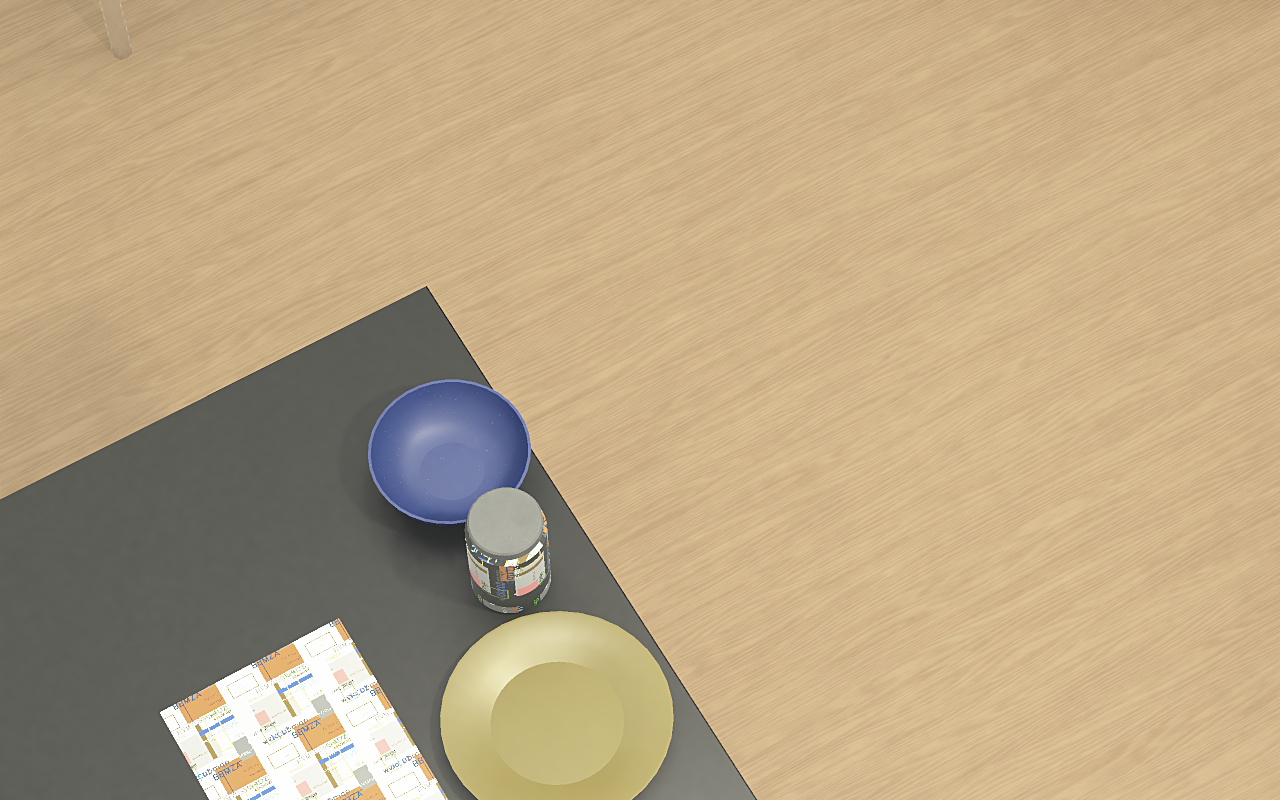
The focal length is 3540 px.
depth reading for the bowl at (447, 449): 3.8 metres
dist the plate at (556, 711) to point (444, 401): 0.4 metres
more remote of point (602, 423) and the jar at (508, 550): point (602, 423)
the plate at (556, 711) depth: 3.7 metres
